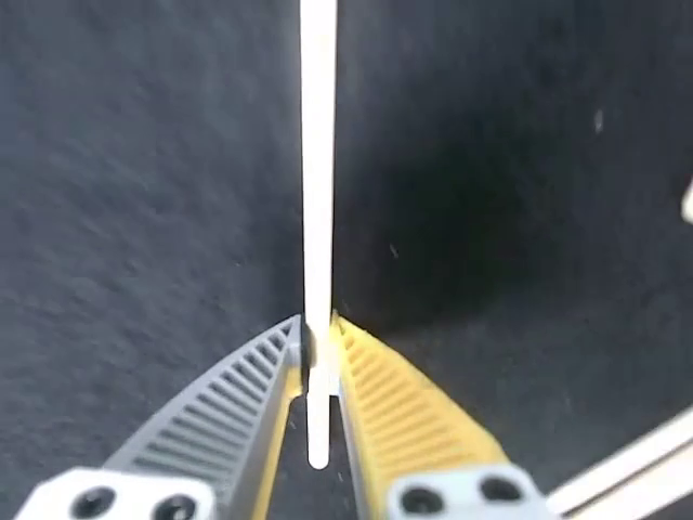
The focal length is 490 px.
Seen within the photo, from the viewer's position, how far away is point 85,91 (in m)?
0.09

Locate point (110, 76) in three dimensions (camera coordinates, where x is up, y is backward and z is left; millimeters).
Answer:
(30, -84, 38)

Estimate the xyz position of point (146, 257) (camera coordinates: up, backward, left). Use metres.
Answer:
(-0.001, -0.103, 0.039)

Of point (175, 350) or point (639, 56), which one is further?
point (175, 350)

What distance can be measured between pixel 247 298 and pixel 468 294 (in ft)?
0.17

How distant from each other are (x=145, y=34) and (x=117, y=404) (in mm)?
90

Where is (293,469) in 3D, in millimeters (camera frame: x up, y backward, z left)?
(-64, -146, 12)

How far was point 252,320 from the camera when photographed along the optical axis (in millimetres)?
114

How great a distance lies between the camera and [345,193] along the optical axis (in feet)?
0.32

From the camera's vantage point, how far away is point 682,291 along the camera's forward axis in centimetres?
11.8

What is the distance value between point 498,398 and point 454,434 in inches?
2.00

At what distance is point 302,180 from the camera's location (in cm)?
9.6

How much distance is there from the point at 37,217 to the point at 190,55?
0.04 meters

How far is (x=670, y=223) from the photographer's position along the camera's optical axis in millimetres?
107

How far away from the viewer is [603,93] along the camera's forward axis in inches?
3.56

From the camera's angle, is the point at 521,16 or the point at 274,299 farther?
the point at 274,299

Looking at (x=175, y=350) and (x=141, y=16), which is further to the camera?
(x=175, y=350)

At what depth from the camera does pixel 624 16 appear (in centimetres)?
8.4

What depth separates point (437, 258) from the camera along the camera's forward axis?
0.354ft

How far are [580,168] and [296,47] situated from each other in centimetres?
6.0
